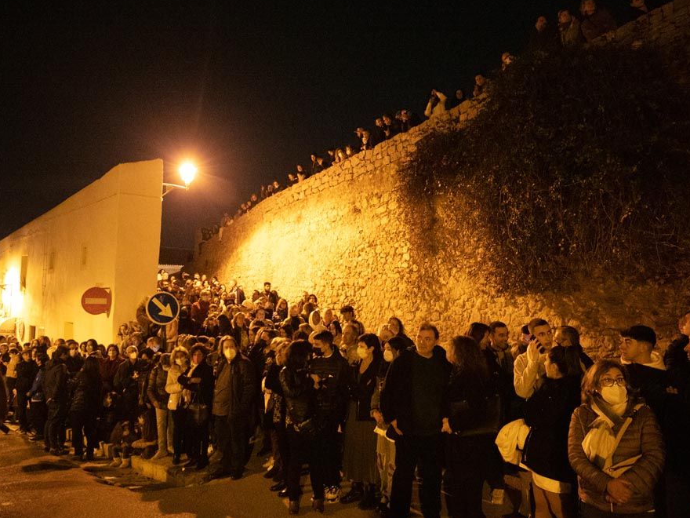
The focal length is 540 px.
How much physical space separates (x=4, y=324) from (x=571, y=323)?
69.9ft

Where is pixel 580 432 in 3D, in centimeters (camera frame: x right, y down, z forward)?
(150, 110, 350)

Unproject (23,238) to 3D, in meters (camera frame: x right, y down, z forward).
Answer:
(-13.18, -0.82, 21.93)

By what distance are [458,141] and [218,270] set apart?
55.2 ft

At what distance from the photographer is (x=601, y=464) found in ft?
11.2

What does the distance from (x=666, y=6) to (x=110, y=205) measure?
1302 centimetres

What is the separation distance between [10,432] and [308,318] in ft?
23.3

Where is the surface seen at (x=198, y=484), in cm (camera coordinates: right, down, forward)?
(-184, 284, 678)

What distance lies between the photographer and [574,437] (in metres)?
3.52

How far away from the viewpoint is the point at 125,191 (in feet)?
46.5

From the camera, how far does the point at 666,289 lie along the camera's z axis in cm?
811

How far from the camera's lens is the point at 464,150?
38.1ft

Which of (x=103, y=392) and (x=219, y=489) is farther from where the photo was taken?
(x=103, y=392)

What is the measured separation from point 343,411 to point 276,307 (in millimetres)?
9782

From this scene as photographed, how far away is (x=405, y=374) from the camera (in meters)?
5.13

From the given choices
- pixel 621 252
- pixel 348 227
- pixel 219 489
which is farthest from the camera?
pixel 348 227

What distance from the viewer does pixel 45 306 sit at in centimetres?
1839

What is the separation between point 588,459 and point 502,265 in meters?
7.05

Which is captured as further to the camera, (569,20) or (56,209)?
(56,209)

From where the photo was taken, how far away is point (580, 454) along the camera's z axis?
11.3 feet

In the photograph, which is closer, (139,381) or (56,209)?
(139,381)

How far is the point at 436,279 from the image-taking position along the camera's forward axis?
506 inches

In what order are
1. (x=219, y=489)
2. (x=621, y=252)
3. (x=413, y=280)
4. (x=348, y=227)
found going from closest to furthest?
1. (x=219, y=489)
2. (x=621, y=252)
3. (x=413, y=280)
4. (x=348, y=227)
